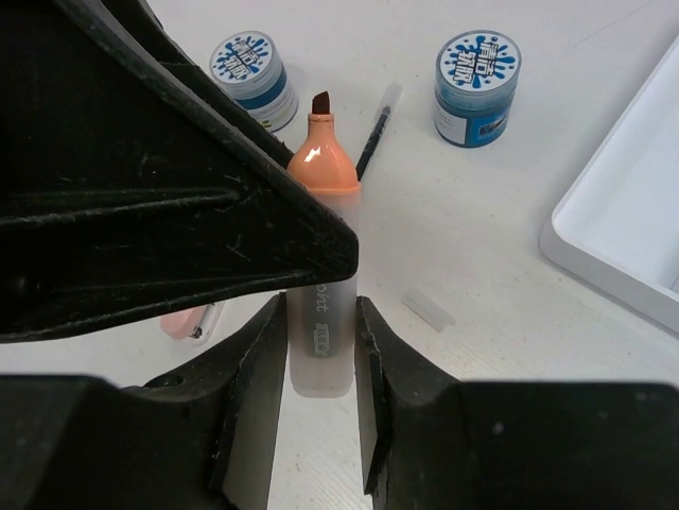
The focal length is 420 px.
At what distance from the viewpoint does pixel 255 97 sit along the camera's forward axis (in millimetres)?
377

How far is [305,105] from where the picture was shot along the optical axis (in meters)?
0.428

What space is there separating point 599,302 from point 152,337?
370 millimetres

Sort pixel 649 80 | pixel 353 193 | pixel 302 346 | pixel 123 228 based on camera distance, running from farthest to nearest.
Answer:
pixel 649 80, pixel 302 346, pixel 353 193, pixel 123 228

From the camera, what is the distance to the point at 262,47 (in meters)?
0.371

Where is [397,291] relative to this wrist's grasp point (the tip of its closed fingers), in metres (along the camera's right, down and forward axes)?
(0.053, 0.008, 0.192)

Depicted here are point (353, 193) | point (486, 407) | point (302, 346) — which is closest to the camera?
point (486, 407)

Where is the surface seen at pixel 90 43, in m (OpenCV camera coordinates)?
(-0.045, -0.039, 0.074)

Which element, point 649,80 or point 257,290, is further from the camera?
point 649,80

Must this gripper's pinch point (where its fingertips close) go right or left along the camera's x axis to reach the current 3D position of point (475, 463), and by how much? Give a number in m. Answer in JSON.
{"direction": "right", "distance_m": 0.017}

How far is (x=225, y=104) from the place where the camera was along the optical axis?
11.9cm

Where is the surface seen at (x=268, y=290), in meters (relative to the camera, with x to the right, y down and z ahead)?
(-0.017, 0.007, 0.102)

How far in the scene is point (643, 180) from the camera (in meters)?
0.328

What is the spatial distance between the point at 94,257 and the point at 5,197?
19 mm

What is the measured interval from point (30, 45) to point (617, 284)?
0.331m

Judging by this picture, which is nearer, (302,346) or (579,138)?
(302,346)

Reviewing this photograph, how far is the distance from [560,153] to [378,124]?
0.533 feet

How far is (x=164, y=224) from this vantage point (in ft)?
0.296

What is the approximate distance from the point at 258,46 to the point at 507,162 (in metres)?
0.245

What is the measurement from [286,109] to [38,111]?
1.167ft

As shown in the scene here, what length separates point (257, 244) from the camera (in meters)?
0.097

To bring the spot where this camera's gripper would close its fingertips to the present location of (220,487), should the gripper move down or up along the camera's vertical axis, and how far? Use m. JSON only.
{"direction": "down", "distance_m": 0.020}

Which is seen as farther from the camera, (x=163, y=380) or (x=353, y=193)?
(x=353, y=193)

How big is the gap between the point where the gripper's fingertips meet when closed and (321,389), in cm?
3.1

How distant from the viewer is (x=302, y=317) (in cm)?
13.7

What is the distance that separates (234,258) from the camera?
0.097m

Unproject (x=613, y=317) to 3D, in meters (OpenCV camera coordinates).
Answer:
(0.201, 0.041, 0.301)
